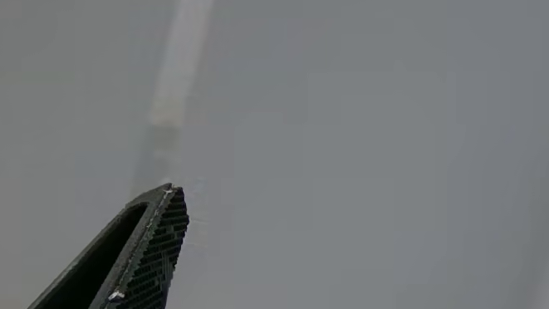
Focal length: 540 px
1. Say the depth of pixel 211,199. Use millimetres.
448 millimetres or so.
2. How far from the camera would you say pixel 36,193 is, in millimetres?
It's about 438 millimetres away.
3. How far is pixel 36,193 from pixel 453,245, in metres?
Straight line: 0.346 metres.
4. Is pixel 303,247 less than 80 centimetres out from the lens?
yep
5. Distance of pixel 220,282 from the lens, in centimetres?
The depth is 45.5 centimetres.
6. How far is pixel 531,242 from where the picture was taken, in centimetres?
Pixel 531,242 sits about 47.8 centimetres away.
